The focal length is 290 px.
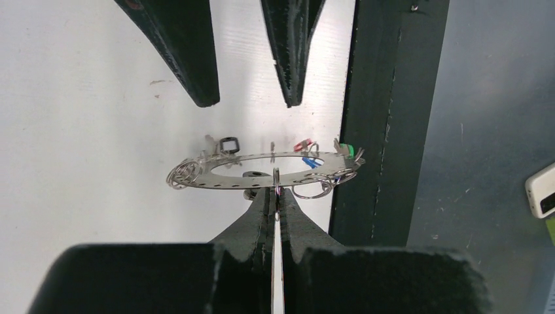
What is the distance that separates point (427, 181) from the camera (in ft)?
1.408

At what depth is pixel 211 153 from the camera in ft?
1.170

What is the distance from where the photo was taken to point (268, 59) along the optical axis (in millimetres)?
346

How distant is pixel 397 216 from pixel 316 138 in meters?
0.181

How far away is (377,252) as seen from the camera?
33mm

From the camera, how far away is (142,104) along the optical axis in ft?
1.081

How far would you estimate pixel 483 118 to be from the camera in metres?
0.426

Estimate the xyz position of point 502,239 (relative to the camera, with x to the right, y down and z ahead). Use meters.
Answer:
(0.384, 0.138, 0.486)

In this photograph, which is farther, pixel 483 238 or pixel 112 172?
pixel 483 238

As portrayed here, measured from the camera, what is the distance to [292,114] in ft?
1.201

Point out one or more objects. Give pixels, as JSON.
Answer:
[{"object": "keyring", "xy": [262, 171]}]

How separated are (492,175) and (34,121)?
0.634m

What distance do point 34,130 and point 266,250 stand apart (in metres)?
0.366

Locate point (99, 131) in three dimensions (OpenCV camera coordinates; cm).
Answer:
(-21.1, -3.2, 32.7)

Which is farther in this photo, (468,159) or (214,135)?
(468,159)

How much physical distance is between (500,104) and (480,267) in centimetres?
28.0

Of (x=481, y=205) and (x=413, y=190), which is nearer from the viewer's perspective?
(x=413, y=190)

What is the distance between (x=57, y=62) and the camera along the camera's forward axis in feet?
0.998
